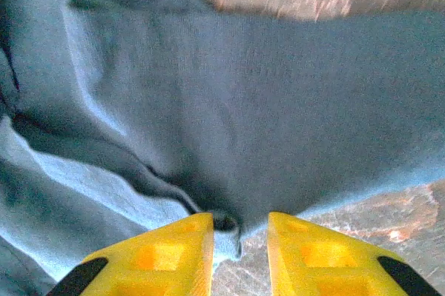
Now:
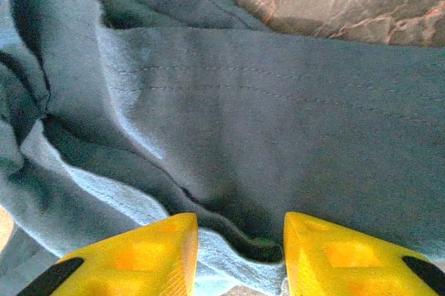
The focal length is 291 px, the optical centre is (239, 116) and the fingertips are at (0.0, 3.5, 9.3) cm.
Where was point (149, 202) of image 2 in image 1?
[117, 181]
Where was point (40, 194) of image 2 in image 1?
[7, 190]
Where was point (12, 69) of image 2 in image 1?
out of view
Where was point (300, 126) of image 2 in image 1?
[251, 101]
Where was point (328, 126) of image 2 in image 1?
[275, 100]
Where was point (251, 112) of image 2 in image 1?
[206, 90]
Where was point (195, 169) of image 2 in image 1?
[157, 146]
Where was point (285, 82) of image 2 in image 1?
[236, 60]
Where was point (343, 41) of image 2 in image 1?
[281, 20]
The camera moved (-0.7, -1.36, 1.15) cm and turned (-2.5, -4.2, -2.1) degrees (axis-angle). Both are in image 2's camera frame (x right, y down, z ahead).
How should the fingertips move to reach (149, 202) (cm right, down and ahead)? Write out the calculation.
Same point in image 1: (117, 181)
Lens distortion: small
Corrected for the turn = (117, 181) rotated by (2.5, 4.2, 2.1) degrees = (140, 162)
Shift in y = 162 − 202 = -40 px
Pixels from centre = 162 − 116 = 46 px
Depth = (focal length × move down − pixels from centre × move ahead) ÷ shift = (291 × (-1.36) − 46 × 1.15) ÷ (-40) = (-395.76 − 52.9) ÷ (-40) = -448.66 ÷ (-40) = 11.2 cm
Right of the camera = (x − centre x) × depth ÷ focal length = (149 − 239) × 11.2 ÷ 291 = -3.5 cm
Down from the camera = (y − centre y) × depth ÷ focal length = (202 − 116) × 11.2 ÷ 291 = 3.3 cm
Offset = (right, down, depth) − fingertips = (-3.5, 3.3, 11.2) − (0.0, 3.5, 9.3) = (-3.5, -0.2, 1.9) cm
Would the fingertips close on that exact spot? no
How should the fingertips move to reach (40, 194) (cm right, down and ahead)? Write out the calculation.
Same point in image 1: (7, 190)
Lens distortion: small
Corrected for the turn = (7, 190) rotated by (2.5, 4.2, 2.1) degrees = (40, 165)
Shift in y = 165 − 194 = -29 px
Pixels from centre = 165 − 116 = 49 px
Depth = (focal length × move down − pixels from centre × move ahead) ÷ shift = (291 × (-1.36) − 49 × 1.15) ÷ (-29) = (-395.76 − 56.35) ÷ (-29) = -452.11 ÷ (-29) = 15.6 cm
Right of the camera ≈ -10.8 cm
Down from the camera ≈ 4.3 cm
Offset = (right, down, depth) − fingertips = (-10.8, 4.3, 15.6) − (0.0, 3.5, 9.3) = (-10.8, 0.8, 6.3) cm
Would the fingertips close on that exact spot? no
